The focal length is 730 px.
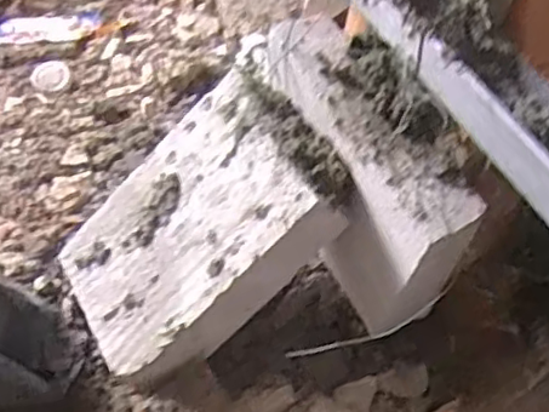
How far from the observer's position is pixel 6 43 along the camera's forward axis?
1064mm

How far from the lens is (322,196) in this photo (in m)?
0.688

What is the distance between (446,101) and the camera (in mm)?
542

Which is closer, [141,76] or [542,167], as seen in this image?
[542,167]

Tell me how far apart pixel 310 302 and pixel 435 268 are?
6.89 inches

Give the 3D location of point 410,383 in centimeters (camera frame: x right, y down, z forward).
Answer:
(14.4, 18.8, 77.7)

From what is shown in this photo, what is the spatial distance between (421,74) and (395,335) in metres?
0.325

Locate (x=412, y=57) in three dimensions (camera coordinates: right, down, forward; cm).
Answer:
(10.9, -11.7, 57.7)

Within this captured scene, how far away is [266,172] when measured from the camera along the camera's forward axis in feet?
2.349

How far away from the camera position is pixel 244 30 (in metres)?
1.100

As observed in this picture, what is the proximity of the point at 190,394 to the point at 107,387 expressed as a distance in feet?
0.316

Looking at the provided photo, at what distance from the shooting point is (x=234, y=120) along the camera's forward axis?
2.482 feet

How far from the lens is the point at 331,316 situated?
0.817 m

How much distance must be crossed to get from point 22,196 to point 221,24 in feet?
1.327

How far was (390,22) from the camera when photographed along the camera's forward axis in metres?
0.590

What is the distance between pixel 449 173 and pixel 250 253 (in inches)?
7.86

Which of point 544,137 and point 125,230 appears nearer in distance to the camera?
point 544,137

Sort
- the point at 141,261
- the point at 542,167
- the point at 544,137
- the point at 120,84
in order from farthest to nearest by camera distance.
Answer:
the point at 120,84, the point at 141,261, the point at 544,137, the point at 542,167

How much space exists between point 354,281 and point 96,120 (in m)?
0.454

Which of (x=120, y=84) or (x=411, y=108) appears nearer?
(x=411, y=108)

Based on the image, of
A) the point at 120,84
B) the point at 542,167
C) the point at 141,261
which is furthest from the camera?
the point at 120,84

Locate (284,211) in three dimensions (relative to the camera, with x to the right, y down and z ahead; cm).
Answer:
(0.9, 0.5, 69.4)

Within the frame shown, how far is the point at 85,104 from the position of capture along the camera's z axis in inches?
40.10
